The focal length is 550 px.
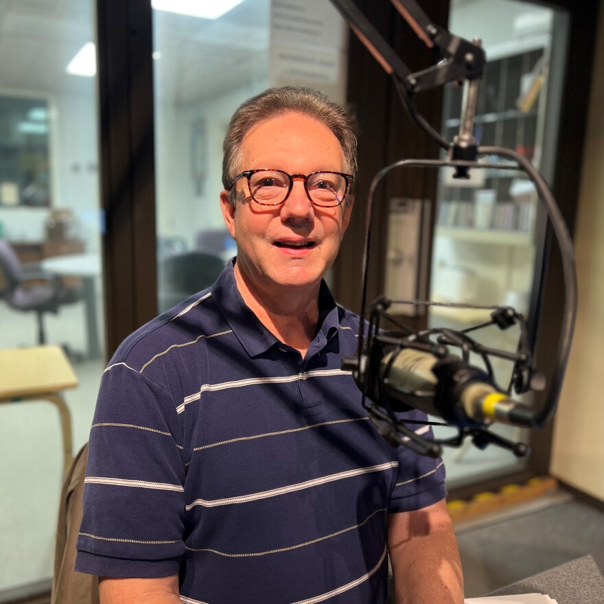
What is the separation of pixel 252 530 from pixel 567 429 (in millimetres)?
2260

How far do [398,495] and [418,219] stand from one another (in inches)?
53.7

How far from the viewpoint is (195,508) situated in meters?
0.89

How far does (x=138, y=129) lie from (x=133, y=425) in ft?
3.76

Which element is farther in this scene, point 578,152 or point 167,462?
point 578,152

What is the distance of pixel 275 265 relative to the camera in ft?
3.02

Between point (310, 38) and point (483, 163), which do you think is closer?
point (483, 163)

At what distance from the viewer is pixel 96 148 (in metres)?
1.74

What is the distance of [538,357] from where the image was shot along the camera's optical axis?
266cm

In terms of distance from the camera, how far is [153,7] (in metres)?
1.67

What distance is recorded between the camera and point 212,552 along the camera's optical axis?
2.94 feet

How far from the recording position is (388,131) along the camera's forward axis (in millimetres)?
2072

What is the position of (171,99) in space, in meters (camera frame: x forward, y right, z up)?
(1.85, -0.43, 0.68)

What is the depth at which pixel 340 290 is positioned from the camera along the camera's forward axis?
2.13m

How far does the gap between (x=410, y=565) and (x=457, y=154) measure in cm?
84

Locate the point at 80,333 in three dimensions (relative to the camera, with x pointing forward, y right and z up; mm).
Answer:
(2021, -809, -117)

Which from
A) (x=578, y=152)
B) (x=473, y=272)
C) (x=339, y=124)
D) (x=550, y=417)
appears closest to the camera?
(x=550, y=417)

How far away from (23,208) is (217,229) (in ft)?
2.36

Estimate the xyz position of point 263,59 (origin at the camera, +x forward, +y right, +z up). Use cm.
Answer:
(191, -13, 84)

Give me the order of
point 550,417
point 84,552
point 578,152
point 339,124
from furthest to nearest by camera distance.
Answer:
point 578,152
point 339,124
point 84,552
point 550,417

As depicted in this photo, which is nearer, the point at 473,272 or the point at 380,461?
the point at 380,461

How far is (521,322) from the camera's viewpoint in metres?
0.46

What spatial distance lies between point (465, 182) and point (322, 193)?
9.32 ft
